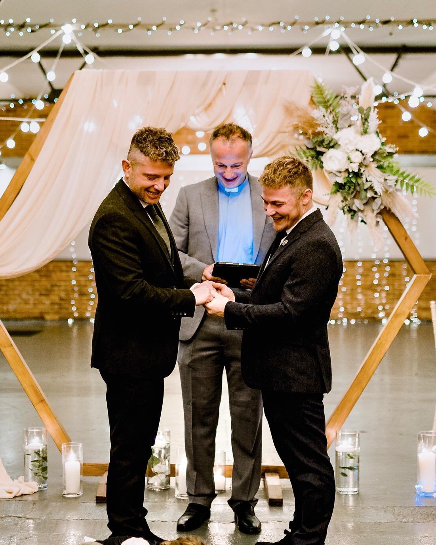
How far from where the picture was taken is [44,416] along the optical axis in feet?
14.8

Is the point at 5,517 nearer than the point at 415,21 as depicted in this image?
Yes

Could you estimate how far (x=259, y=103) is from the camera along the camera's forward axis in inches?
179

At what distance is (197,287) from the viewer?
3.23m

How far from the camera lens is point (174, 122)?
4569mm

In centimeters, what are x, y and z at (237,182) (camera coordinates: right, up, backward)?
(9, 43, -376)

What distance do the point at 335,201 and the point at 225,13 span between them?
5996mm

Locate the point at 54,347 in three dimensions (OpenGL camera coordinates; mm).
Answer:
(-2241, -1026, -10713)

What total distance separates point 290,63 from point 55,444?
8.05 m

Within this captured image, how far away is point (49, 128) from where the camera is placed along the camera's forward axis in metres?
4.58

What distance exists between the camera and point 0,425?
592 centimetres

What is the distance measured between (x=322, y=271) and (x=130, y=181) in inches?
32.8

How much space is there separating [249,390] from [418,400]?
12.2ft

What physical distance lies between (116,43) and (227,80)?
6651mm

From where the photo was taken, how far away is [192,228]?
151 inches

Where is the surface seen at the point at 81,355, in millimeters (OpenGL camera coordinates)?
(-1740, -1061, -9984)

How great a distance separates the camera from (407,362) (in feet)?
31.0

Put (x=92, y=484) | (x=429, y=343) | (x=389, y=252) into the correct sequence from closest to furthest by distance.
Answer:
(x=92, y=484)
(x=429, y=343)
(x=389, y=252)

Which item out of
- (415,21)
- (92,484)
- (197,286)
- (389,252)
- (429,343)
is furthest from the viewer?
(389,252)

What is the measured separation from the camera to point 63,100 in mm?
4583

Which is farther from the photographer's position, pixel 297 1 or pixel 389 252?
pixel 389 252

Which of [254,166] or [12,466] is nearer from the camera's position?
[12,466]

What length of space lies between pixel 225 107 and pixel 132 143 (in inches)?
63.9
